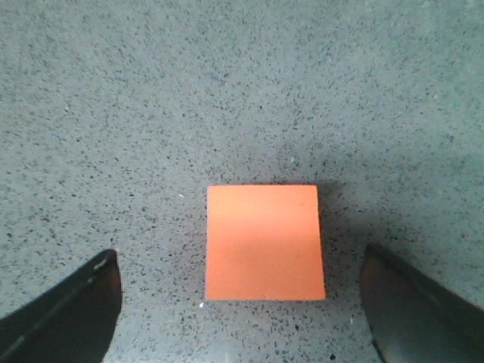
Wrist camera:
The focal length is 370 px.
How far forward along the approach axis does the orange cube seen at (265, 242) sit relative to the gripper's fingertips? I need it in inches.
2.9 inches
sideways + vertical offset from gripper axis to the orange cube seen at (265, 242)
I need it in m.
0.010 meters right; 0.033 meters down
